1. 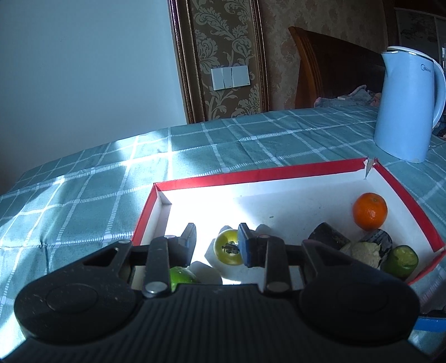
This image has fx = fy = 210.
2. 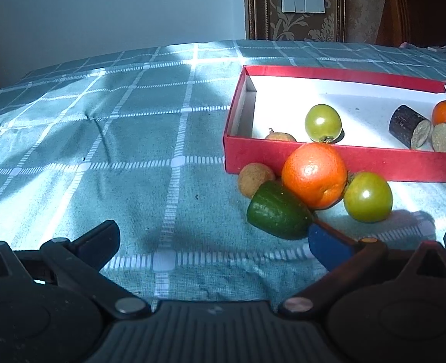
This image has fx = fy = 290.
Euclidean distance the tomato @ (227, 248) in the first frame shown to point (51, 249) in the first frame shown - 9.9 in
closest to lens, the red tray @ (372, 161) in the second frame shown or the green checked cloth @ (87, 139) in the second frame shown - the red tray
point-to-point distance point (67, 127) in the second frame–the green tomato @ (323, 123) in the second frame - 11.3 in
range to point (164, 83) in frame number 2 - 16.3 in
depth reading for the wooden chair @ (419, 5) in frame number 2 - 33.5 in
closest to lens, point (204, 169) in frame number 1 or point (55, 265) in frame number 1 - point (55, 265) in frame number 1
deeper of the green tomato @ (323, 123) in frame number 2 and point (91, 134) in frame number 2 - point (91, 134) in frame number 2
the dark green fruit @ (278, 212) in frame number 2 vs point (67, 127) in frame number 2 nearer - the dark green fruit @ (278, 212) in frame number 2
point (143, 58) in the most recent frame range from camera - 21.4 in
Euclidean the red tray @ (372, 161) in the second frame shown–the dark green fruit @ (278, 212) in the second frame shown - 3.6 in
